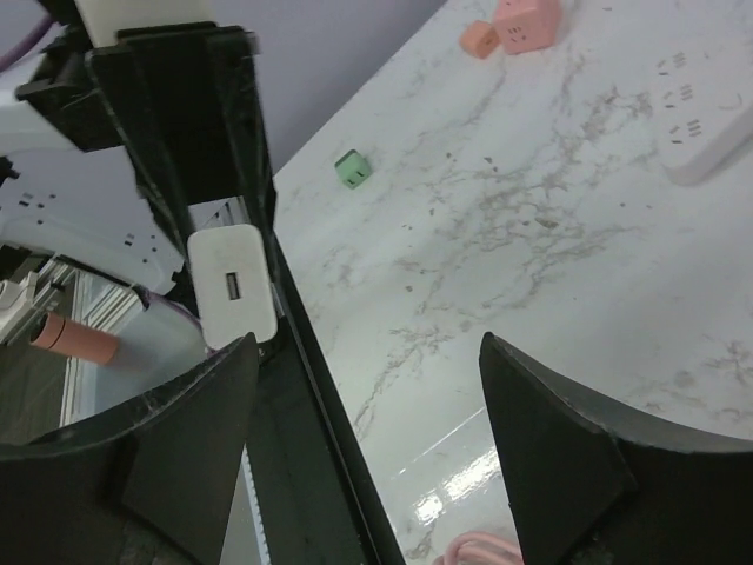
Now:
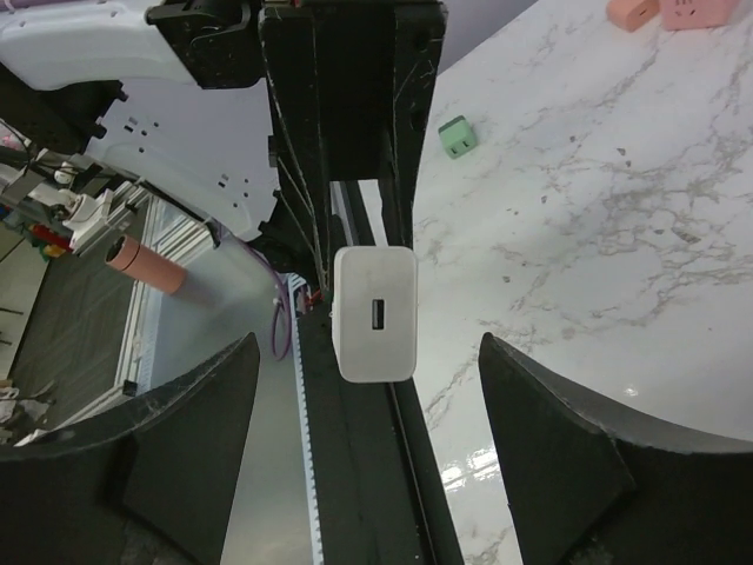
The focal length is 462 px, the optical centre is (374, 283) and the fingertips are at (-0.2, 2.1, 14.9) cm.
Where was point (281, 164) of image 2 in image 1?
[145, 190]
